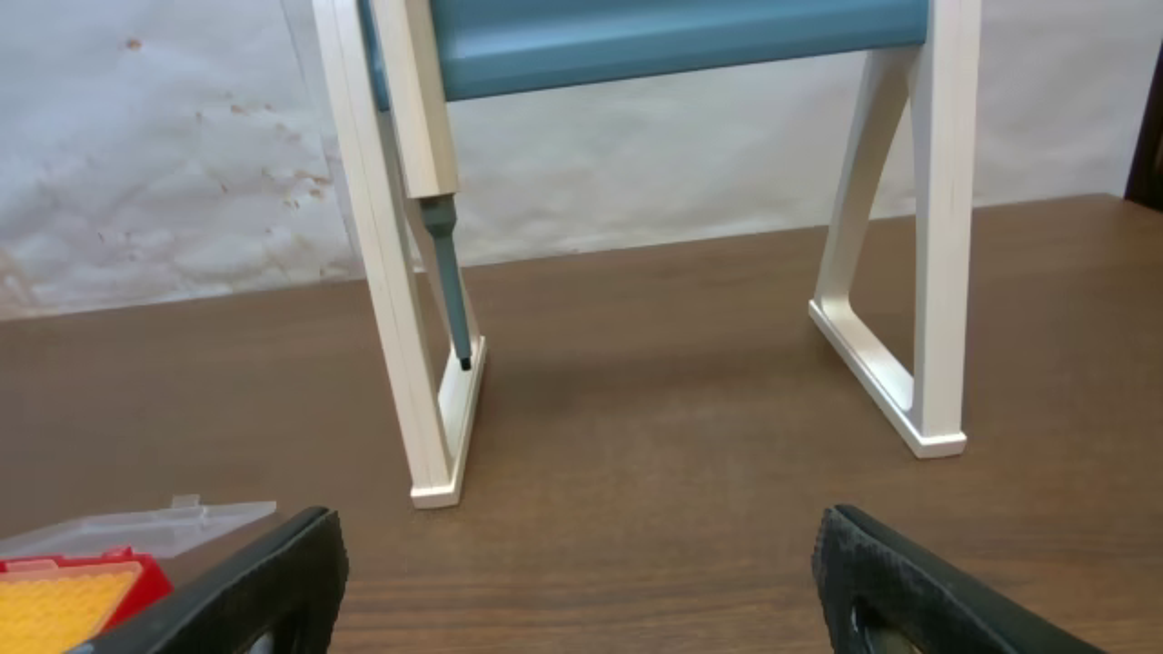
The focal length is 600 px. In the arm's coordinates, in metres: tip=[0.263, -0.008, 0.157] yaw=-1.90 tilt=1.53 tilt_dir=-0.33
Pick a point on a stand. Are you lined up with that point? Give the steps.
Stand: pixel (949, 218)
Going straight down, the gripper lands: below the image
Gap right in the image ≈ 0.175 m
Gap up in the image ≈ 0.211 m
Image right, in the arm's axes = (cos(yaw), sin(yaw)) = (cos(-1.90), sin(-1.90)) = (-0.323, -0.946)
Image up, in the arm's axes = (-sin(yaw), cos(yaw)) = (0.946, -0.323)
Move = gap right × image right + gap up × image up = 0.175 × (-0.323, -0.946) + 0.211 × (0.946, -0.323) = (0.143, -0.234) m
New position = tip + move = (0.263, -0.008) + (0.143, -0.234) = (0.406, -0.242) m
Distance to move = √(0.143² + (-0.234)²) = 0.274 m
Lined up (within 0.02 m)? 0.274 ≥ 0.02, so no
